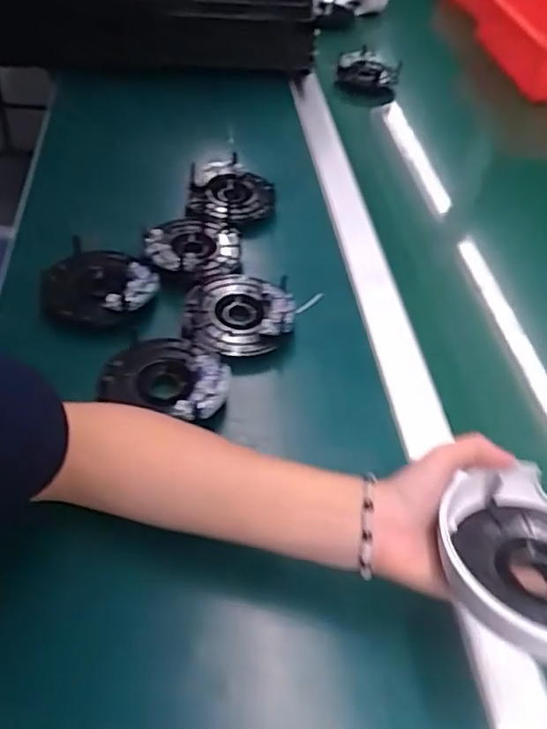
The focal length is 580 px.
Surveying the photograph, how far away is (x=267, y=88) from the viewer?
82.2cm

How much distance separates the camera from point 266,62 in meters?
0.86

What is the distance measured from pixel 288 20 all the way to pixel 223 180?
0.34 meters

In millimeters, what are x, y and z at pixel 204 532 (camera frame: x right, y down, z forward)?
(-43, 105, 366)

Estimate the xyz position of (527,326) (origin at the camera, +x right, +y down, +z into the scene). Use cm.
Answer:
(72.2, -10.9, 166.2)

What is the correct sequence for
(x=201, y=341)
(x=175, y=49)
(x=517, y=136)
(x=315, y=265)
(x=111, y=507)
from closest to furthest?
(x=111, y=507)
(x=201, y=341)
(x=315, y=265)
(x=175, y=49)
(x=517, y=136)

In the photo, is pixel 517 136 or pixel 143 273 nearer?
pixel 143 273

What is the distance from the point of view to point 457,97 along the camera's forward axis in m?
1.12

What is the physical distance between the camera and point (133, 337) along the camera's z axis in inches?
19.92

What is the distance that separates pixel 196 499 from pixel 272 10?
758mm

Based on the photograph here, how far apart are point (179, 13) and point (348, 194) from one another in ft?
1.16

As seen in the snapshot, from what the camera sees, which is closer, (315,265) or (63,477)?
(63,477)

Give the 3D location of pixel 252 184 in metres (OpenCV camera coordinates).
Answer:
(-0.024, -0.207, 0.673)

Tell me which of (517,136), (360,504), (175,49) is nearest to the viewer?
(360,504)

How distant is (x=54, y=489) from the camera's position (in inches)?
14.52

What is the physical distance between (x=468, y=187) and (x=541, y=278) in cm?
29.7

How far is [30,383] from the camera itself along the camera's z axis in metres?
0.37

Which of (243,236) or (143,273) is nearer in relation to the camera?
(143,273)

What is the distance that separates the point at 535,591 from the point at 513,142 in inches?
40.79

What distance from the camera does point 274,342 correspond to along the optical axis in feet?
1.69

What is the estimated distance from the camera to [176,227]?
61.5cm

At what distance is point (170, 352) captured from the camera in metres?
0.50

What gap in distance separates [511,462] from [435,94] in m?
0.98
